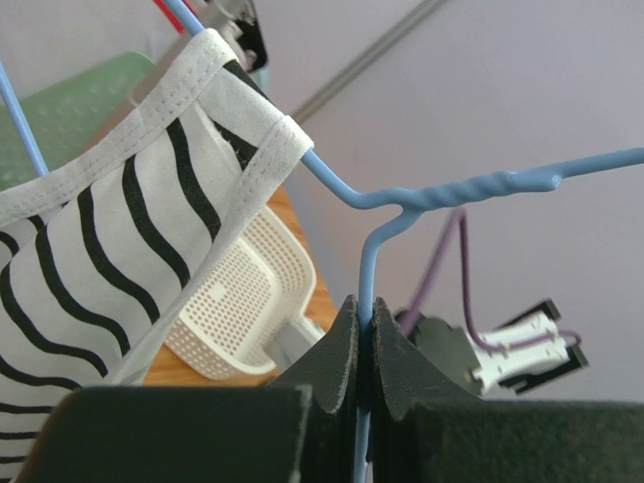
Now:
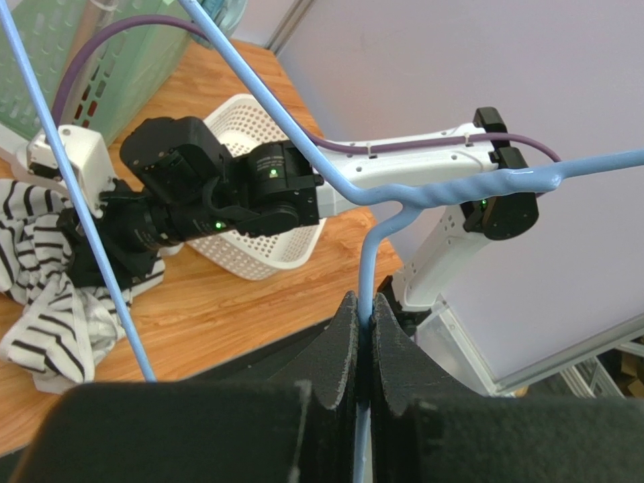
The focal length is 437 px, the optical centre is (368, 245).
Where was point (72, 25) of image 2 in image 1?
[99, 111]
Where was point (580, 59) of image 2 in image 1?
[550, 209]
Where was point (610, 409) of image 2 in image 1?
on the gripper
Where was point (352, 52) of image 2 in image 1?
[343, 162]
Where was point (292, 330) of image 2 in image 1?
hidden
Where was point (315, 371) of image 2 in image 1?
on the gripper
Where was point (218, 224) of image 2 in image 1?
moved
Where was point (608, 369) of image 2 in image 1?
out of view
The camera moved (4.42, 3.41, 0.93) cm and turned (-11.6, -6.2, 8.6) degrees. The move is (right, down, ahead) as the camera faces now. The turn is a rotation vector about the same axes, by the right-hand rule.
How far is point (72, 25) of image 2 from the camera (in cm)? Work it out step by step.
Match in image 1: (99, 111)
Lens distortion: small
With the camera's turn undone = (99, 111) rotated by (11.6, 6.2, -8.6) degrees = (120, 59)
Shift in x = 120 - 72 = 48 px
Pixels from centre = 120 - 368 = -248 px
Depth = (focal length * move right - pixels from centre * move ahead) / shift = (437 * 4.42 - (-248) * 0.93) / 48 = (1931.54 - (-230.64)) / 48 = 2162.18 / 48 = 45.0 cm
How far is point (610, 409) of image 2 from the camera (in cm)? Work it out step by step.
Match in image 1: it moves with the camera, so can't triangulate
Estimated depth ~ 3.3 cm
